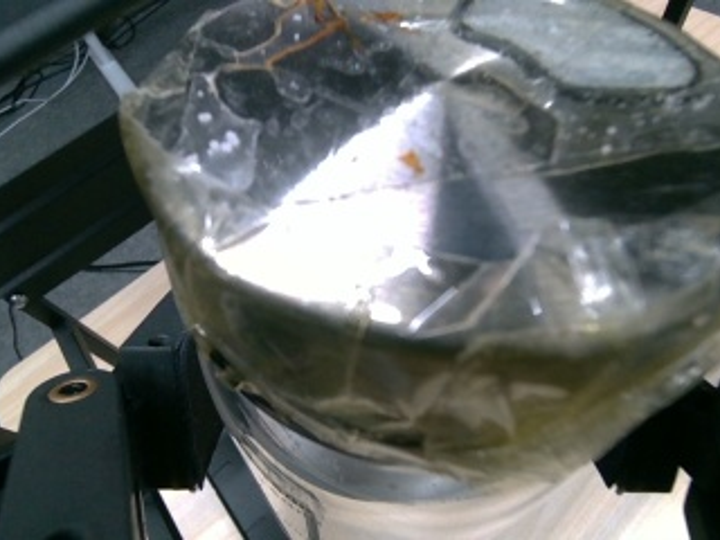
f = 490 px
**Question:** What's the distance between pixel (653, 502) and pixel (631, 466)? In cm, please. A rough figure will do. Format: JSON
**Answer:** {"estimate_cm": 34}

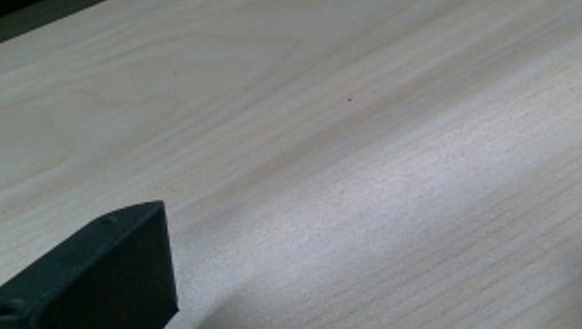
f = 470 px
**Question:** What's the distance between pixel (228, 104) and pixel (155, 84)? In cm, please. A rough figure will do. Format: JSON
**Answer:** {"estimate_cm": 4}

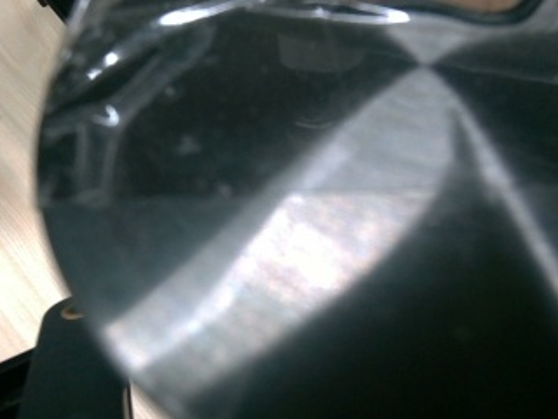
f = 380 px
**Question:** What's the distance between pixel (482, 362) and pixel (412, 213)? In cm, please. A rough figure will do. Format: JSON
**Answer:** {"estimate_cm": 8}

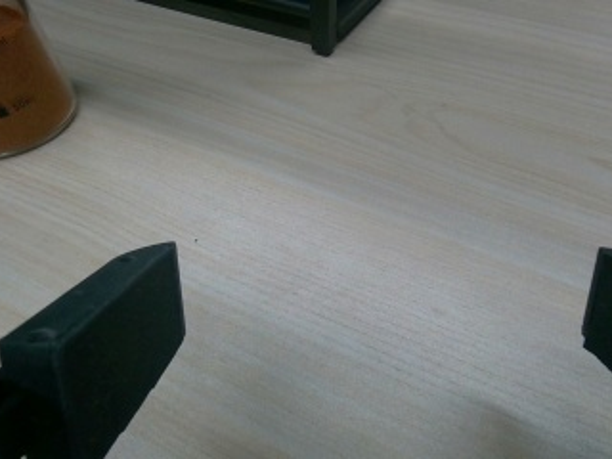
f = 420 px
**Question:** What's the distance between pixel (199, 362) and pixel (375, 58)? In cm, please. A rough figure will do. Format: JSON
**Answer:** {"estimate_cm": 23}

